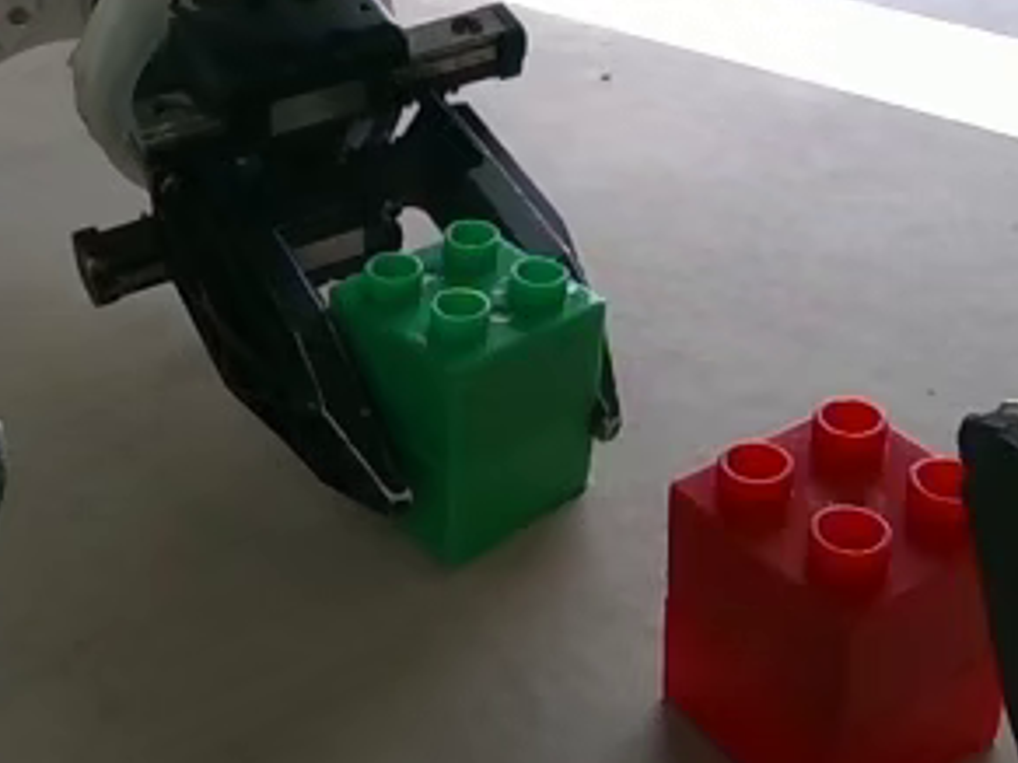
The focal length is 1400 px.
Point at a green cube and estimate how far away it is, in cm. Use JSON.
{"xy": [477, 341], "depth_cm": 20.9}
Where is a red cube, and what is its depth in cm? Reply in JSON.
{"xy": [827, 652], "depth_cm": 15.5}
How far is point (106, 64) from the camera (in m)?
0.260
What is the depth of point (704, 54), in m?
0.381
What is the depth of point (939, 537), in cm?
15.6
